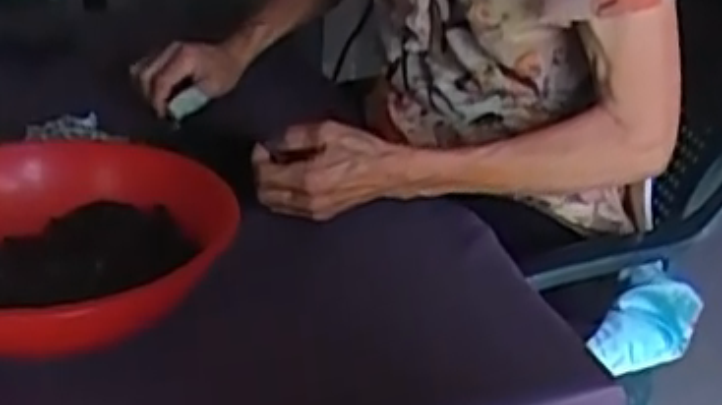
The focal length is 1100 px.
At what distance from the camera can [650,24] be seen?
0.85 metres

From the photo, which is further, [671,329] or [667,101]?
[671,329]

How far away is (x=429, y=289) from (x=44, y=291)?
30.4 cm

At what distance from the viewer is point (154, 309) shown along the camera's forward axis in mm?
699

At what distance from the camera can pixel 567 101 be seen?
3.056ft

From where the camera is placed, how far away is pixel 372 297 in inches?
33.80

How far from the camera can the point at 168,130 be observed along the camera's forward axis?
108.7 cm

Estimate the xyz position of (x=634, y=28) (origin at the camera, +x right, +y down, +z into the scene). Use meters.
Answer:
(0.210, -0.134, 0.840)

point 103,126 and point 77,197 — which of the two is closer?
point 77,197

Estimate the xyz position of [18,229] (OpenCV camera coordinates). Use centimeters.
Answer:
(-25.5, 2.0, 82.5)

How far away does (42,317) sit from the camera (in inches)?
25.58

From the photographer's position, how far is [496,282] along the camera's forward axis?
2.893ft

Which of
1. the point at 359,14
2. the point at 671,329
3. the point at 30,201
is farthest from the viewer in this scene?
the point at 359,14

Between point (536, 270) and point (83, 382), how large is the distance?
364 millimetres

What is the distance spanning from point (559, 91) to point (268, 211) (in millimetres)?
265

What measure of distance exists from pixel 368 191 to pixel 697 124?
36.5 centimetres

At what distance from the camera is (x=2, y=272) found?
0.75 meters

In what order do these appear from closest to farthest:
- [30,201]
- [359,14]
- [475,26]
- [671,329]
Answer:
[30,201], [475,26], [671,329], [359,14]

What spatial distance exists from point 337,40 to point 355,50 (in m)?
0.03

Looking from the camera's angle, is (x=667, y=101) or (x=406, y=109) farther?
(x=406, y=109)

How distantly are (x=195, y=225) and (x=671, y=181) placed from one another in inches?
18.00

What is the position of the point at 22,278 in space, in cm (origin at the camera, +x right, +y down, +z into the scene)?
(-22.7, 5.1, 74.2)

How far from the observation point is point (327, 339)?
856 mm
